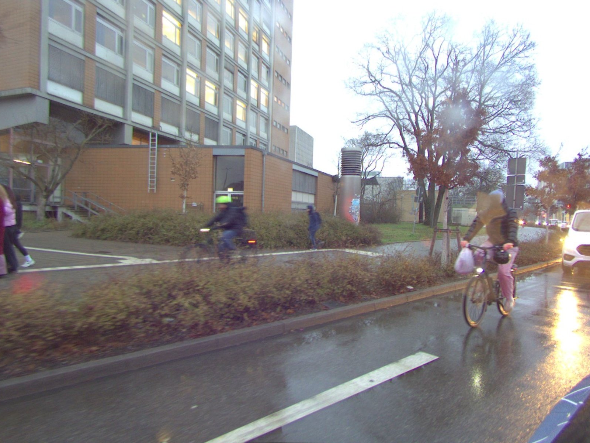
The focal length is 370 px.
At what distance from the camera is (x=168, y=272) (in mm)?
5417

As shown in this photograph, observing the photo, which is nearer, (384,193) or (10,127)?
(10,127)

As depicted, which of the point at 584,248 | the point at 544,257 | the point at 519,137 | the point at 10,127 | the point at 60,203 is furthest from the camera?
the point at 519,137

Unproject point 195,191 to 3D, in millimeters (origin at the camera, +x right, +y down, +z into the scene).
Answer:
(-6168, -1800, 22388)

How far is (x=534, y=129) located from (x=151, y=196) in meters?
27.8

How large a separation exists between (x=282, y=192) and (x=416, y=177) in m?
15.9

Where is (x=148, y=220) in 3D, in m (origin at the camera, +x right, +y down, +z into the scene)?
(-5.97, -0.03, 14.69)

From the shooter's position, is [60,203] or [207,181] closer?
[207,181]

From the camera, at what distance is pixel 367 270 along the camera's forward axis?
25.1 feet

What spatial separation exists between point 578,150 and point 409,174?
23853 mm

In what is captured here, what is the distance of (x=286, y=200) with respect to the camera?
26375 mm

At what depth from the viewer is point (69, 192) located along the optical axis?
24.6m

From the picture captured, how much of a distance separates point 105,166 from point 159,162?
4.13 meters

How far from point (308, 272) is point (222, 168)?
58.5 feet

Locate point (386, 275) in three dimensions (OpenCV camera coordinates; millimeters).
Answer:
(1718, 981, 7001)

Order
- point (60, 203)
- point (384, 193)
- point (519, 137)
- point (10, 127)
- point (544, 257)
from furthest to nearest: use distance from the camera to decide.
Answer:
point (384, 193) → point (519, 137) → point (60, 203) → point (10, 127) → point (544, 257)

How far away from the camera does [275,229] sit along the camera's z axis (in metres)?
14.1

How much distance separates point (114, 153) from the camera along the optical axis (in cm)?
2371

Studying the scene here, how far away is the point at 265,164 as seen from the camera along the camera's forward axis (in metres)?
23.3

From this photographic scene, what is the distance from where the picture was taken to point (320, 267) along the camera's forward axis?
7.26 m

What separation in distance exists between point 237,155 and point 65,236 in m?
10.2

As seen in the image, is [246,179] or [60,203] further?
[60,203]

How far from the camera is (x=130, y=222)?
14850 mm
